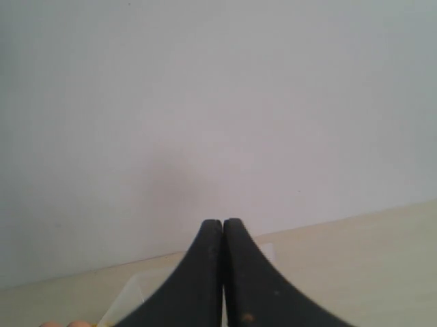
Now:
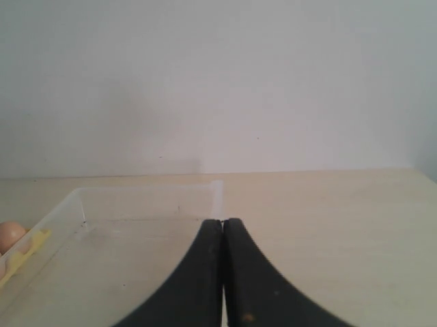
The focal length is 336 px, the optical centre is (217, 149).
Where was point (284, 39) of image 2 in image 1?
[300, 96]
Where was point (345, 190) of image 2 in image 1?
[401, 230]
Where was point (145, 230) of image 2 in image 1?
hidden
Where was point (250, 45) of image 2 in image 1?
[270, 108]
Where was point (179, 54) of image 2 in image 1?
[206, 129]
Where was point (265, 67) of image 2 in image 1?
[289, 124]
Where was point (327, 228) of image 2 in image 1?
[391, 276]
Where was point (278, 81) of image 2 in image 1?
[304, 134]
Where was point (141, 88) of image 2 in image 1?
[177, 166]
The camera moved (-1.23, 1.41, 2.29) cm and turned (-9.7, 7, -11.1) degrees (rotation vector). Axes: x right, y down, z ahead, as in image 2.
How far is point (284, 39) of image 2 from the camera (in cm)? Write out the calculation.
Match in image 1: (300, 96)
Lens distortion: small
Without the rotation = (300, 96) rotated by (9.7, -7, 11.1) degrees = (274, 51)
Parallax in y = 51 - 39 = 12 px
Pixels from centre = 51 - 149 = -98 px
Depth = (focal length · move down - pixels from centre · move ahead) / parallax = (336 · 1.41 - (-98) · 2.29) / 12 = (473.76 - (-224.42)) / 12 = 698.18 / 12 = 58.2 cm
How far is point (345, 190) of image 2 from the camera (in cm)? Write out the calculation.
Match in image 1: (401, 230)
Lens distortion: small
Without the rotation = (401, 230) rotated by (9.7, -7, 11.1) degrees = (334, 196)
Parallax in x = 334 - 345 = -11 px
Pixels from centre = 334 - 217 = 117 px
Depth = (focal length · move right - pixels from centre · move ahead) / parallax = (336 · (-1.23) - 117 · 2.29) / (-11) = (-413.28 - 267.93) / (-11) = -681.21 / (-11) = 61.9 cm
